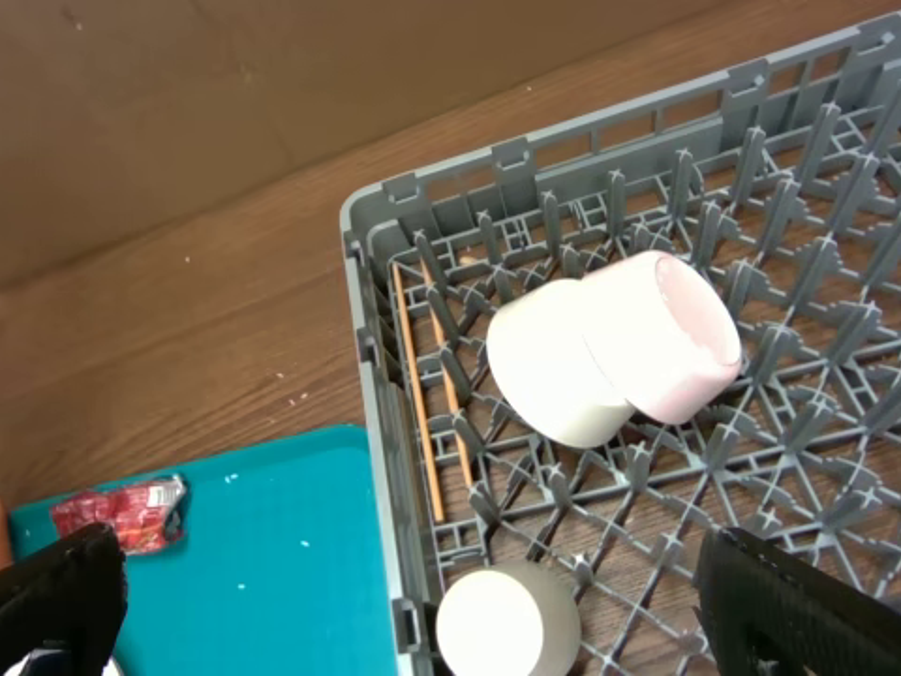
Where's the teal tray @ [259, 598] relative to the claw, left or right?
[a] right [b] left
[b] left
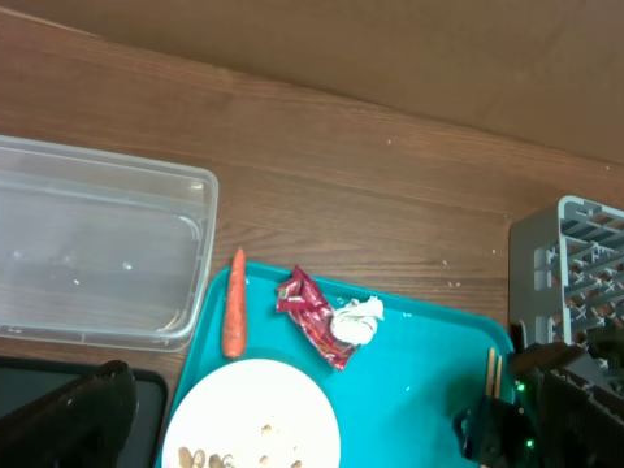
Where's the carrot @ [234, 336] relative to the claw, left or right?
[a] right [b] left
[b] left
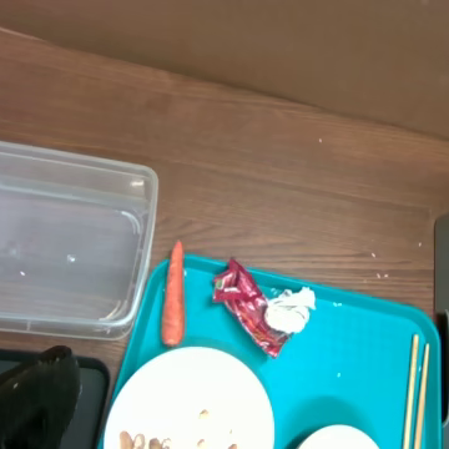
Where's the carrot @ [173, 317] relative to the claw, left or right?
[a] right [b] left
[b] left
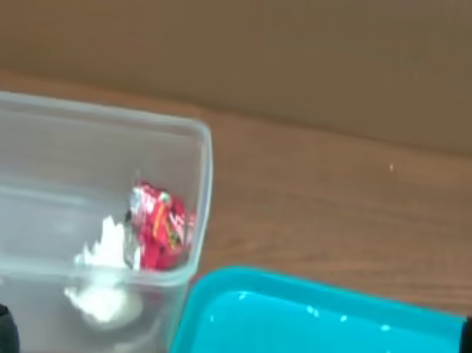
Where's the teal tray @ [298, 350] relative to the claw, left or right?
[a] left [b] right
[b] right
